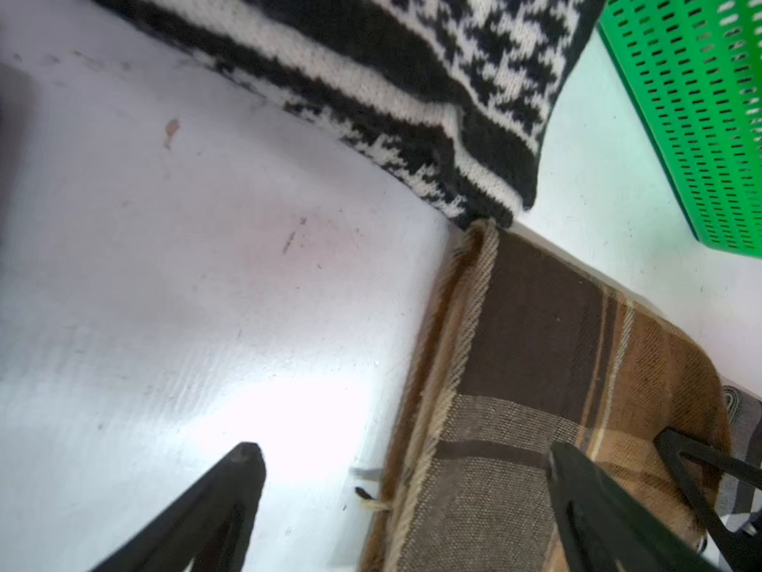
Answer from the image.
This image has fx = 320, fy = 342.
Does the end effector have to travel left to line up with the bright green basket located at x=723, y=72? no
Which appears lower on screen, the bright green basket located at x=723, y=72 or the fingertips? The fingertips.
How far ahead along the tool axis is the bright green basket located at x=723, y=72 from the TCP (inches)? 6in.
